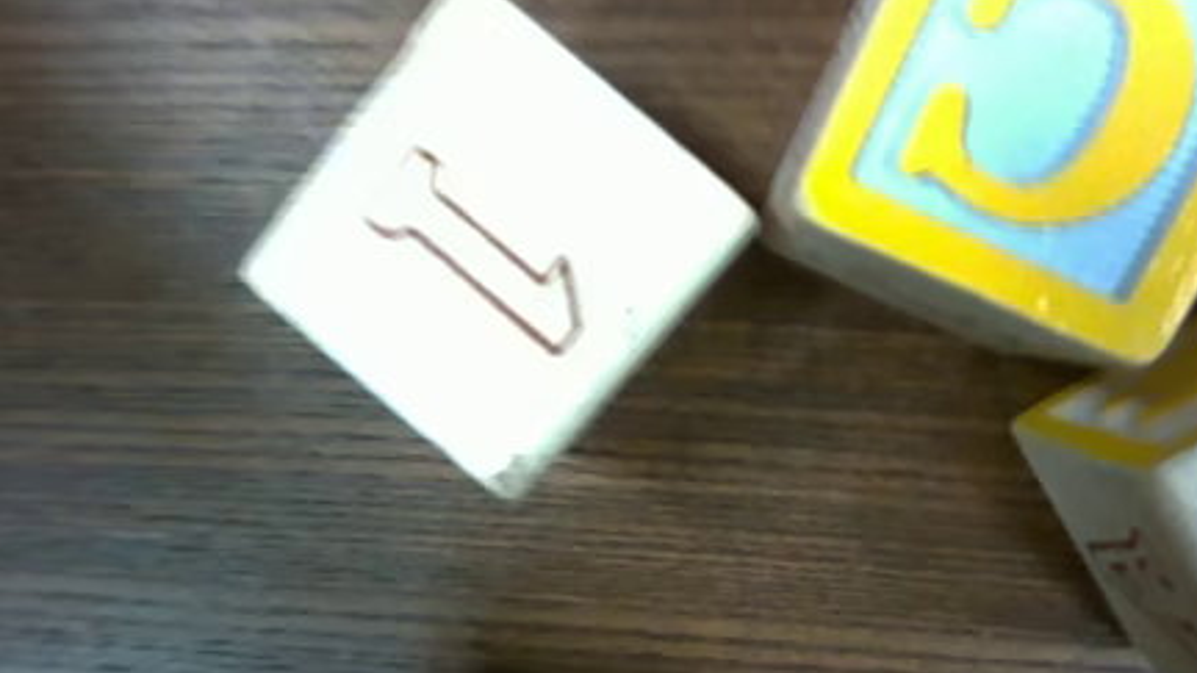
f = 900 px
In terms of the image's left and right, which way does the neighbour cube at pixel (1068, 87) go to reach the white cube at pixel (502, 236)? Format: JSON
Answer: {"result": "left"}
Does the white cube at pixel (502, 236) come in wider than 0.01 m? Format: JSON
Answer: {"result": true}
